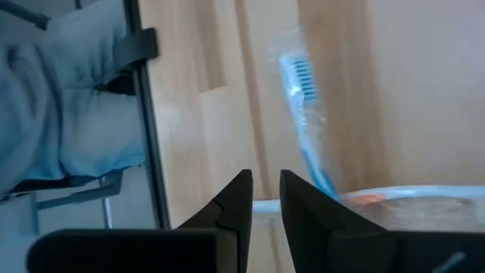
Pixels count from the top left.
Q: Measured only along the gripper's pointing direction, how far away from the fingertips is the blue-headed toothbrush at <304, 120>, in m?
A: 0.056 metres
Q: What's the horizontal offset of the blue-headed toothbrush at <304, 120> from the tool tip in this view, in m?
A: right by 0.029 metres
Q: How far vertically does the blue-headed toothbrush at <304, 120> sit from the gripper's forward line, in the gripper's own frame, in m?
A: up by 0.010 metres
